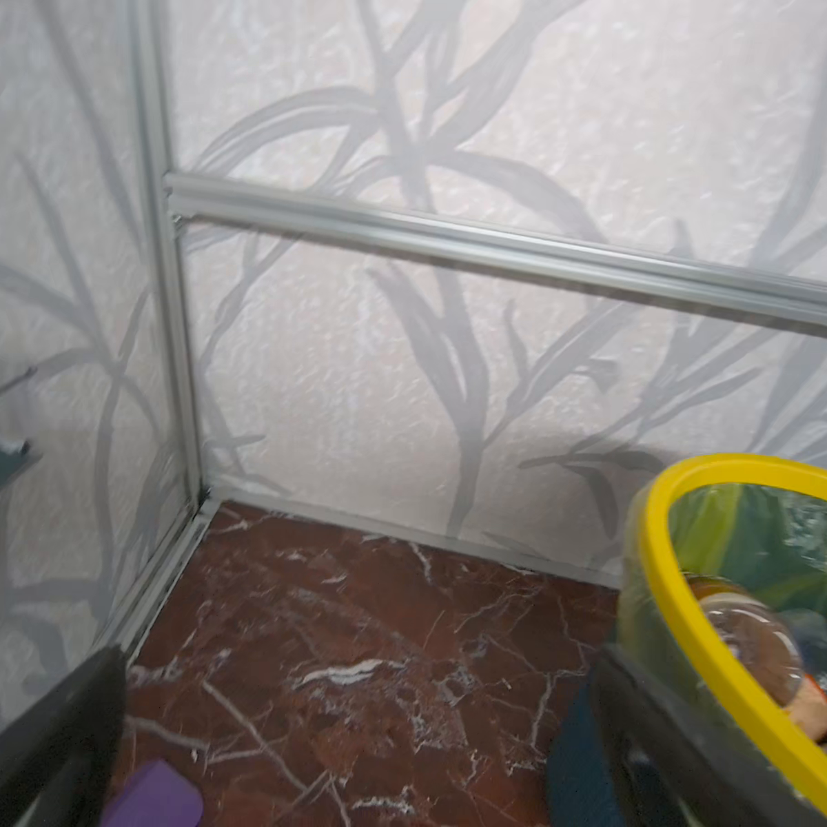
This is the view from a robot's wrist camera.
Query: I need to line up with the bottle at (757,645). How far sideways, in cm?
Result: Right by 21.3 centimetres.
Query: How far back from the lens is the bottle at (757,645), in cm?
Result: 24.5 centimetres.
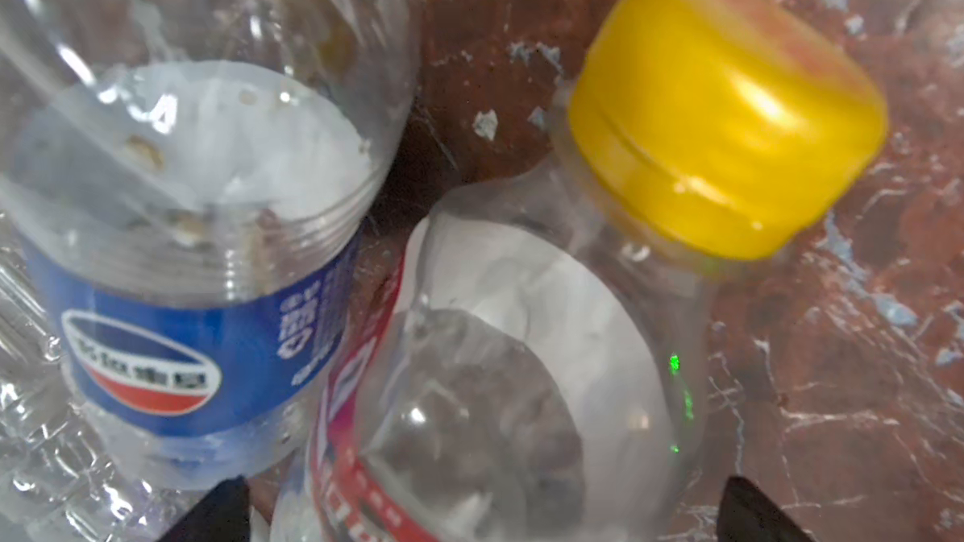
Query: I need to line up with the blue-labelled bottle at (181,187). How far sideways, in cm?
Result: Left by 3.7 centimetres.
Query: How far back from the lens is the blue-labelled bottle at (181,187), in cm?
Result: 6.5 centimetres.
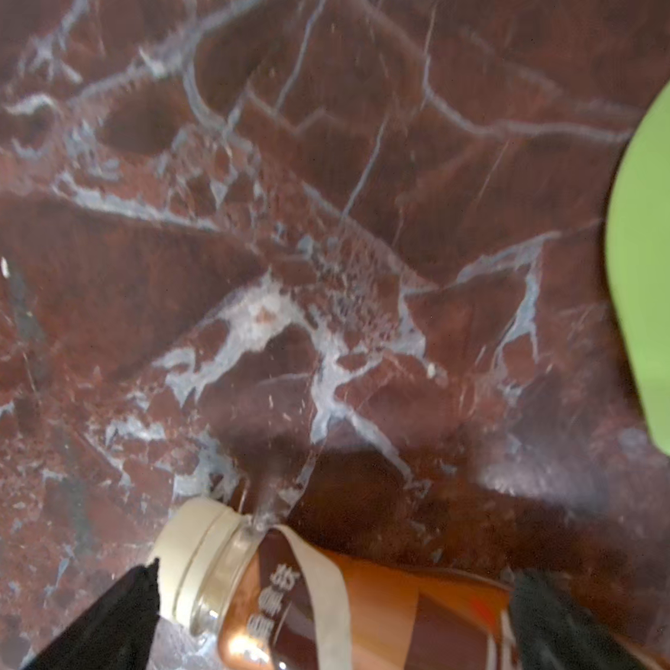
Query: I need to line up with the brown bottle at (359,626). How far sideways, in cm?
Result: Right by 0.7 centimetres.
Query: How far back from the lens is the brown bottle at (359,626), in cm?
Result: 10.1 centimetres.
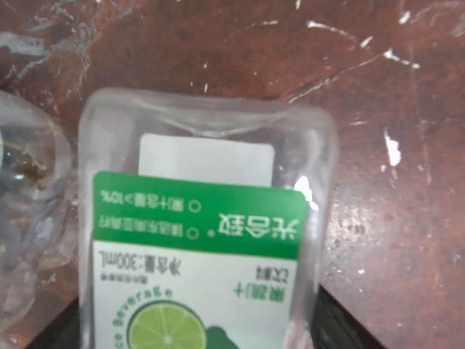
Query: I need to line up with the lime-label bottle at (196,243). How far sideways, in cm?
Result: Left by 0.2 centimetres.
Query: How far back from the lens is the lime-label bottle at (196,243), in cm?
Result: 5.9 centimetres.
